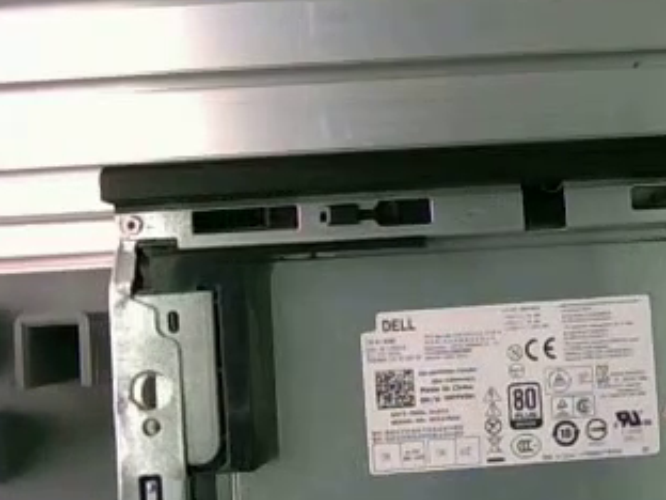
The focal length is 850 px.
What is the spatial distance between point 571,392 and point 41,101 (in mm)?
287

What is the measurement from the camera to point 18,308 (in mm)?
392

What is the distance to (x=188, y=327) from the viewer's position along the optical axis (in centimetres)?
21.5

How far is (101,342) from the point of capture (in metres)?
0.35

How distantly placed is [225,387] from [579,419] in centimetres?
9.2

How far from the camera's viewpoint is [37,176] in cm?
40.1

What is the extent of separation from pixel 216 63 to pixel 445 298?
215mm

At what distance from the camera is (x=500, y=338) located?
0.22 m

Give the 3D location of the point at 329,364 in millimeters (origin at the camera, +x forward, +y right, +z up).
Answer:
(223, 0, -30)

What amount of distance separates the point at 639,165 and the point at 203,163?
110 millimetres

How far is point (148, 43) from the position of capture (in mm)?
399

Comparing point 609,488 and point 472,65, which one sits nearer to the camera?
point 609,488

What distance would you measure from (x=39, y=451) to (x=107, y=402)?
0.04m

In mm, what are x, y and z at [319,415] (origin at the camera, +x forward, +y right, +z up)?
(222, -3, -43)

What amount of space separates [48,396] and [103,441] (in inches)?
1.24

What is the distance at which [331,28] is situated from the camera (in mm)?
391

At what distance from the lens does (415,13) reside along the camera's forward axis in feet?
1.27

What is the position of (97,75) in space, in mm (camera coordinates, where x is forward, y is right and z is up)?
(400, -105, 78)

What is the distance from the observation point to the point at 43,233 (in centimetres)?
39.8

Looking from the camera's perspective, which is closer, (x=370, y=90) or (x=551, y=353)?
(x=551, y=353)

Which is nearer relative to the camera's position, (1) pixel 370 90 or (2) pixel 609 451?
(2) pixel 609 451
